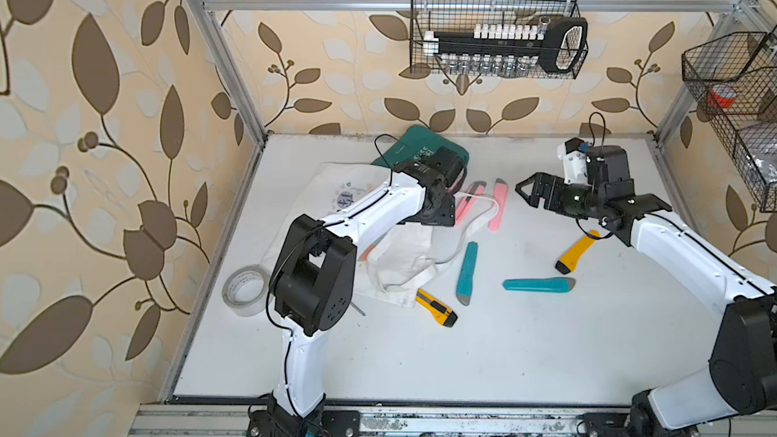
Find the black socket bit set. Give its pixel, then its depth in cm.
(558, 44), 85.1 cm
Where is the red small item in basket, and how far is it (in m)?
(720, 94), 0.893 m
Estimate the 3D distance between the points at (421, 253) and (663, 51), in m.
0.772
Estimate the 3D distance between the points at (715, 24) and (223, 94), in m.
1.218
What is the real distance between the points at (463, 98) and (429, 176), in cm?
53.7
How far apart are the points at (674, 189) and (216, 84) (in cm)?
123.0
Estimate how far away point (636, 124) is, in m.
1.230
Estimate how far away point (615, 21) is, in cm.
99.0
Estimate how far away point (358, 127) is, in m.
1.243
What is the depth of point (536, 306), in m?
0.910
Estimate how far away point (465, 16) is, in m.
0.947
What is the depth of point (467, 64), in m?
0.889
